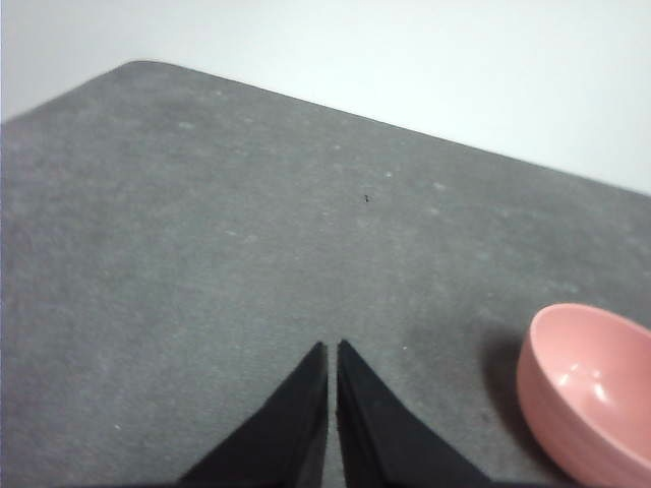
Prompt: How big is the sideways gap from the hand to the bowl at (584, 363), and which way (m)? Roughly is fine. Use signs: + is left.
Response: -0.16

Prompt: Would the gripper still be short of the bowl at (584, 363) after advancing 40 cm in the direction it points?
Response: No

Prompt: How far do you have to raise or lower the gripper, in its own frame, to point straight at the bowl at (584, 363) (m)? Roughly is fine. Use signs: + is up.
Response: -0.11

